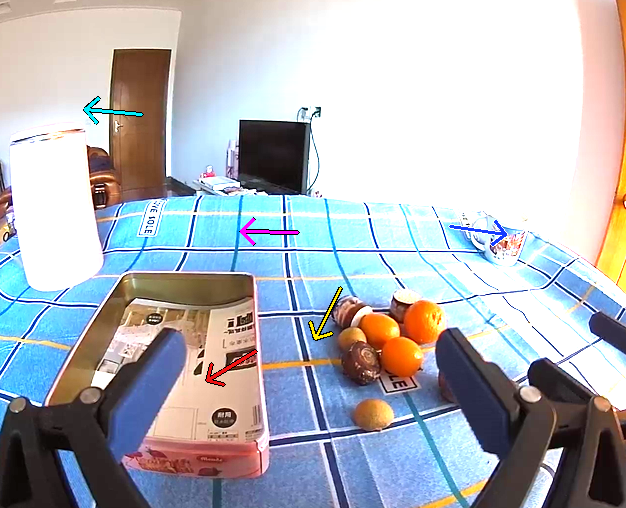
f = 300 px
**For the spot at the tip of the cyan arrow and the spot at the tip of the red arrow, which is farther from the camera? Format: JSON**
{"result": "spot at the tip of the cyan arrow"}

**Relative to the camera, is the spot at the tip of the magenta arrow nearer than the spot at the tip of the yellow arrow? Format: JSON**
{"result": false}

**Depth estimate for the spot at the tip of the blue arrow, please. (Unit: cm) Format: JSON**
{"result_cm": 47.6}

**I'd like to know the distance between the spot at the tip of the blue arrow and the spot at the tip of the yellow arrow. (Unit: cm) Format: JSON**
{"result_cm": 41.5}

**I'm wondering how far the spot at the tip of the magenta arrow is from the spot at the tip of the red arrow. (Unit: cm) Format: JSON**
{"result_cm": 29.3}

